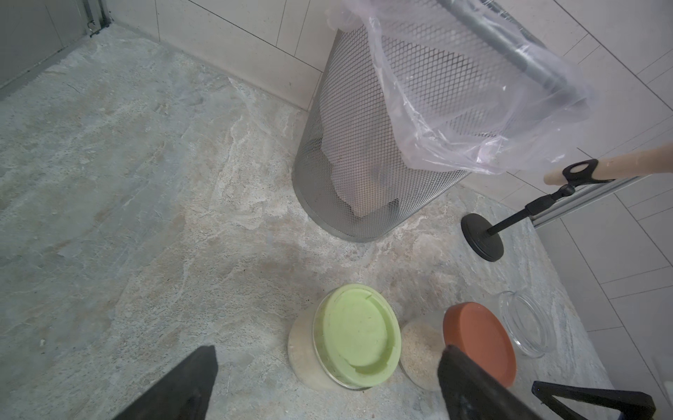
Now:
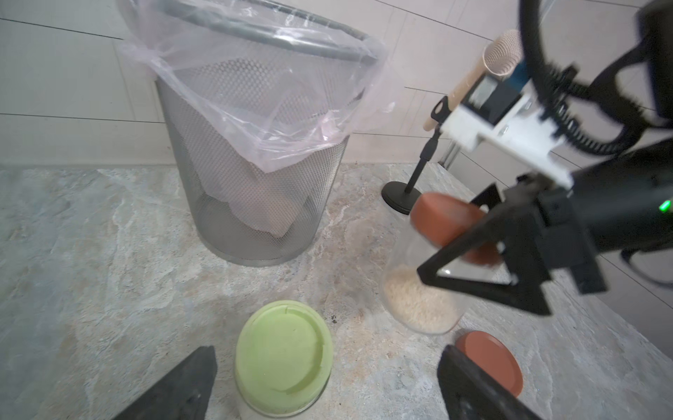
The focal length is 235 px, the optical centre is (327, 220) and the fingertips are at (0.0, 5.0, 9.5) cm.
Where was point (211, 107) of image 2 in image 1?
[395, 84]
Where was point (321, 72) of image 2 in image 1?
[526, 100]
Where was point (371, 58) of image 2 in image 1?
[585, 105]
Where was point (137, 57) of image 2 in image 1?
[355, 8]
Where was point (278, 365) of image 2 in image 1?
[350, 339]
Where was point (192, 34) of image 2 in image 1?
[429, 12]
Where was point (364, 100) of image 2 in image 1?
[538, 140]
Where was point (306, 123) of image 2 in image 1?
[471, 138]
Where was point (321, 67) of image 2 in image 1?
[531, 95]
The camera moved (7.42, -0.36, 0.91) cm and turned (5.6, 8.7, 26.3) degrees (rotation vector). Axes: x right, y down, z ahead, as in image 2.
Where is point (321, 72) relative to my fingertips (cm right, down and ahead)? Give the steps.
In image 1: (526, 100)
Lens distortion: small
Corrected for the turn = (526, 100) rotated by (-5.6, -8.7, -26.3) degrees = (408, 79)
Disparity in x = 408 - 321 = 87 px
Pixels from centre = 408 - 327 = 81 px
Depth = (focal length · move right - pixels from centre · move ahead) / disparity = (235 · 7.42 - 81 · 0.91) / 87 = (1743.7 - 73.71) / 87 = 1669.99 / 87 = 19.2 cm
Right of the camera ≈ -0.4 cm
Down from the camera ≈ -11.3 cm
From the fingertips = (right, down, depth) - fingertips = (-0.4, -11.3, 19.2) - (0.0, 5.0, 9.5) = (-0.4, -16.3, 9.7) cm
Between the fingers? no
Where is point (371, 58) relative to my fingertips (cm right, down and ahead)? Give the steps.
In image 1: (585, 105)
Lens distortion: small
Corrected for the turn = (585, 105) rotated by (-5.6, -8.7, -26.3) degrees = (450, 66)
Disparity in x = 450 - 371 = 79 px
Pixels from centre = 450 - 327 = 123 px
Depth = (focal length · move right - pixels from centre · move ahead) / disparity = (235 · 7.42 - 123 · 0.91) / 79 = (1743.7 - 111.93) / 79 = 1631.77 / 79 = 20.7 cm
Right of the camera ≈ 3.9 cm
Down from the camera ≈ -13.4 cm
From the fingertips = (right, down, depth) - fingertips = (3.9, -13.4, 20.7) - (0.0, 5.0, 9.5) = (3.9, -18.4, 11.2) cm
Between the fingers? no
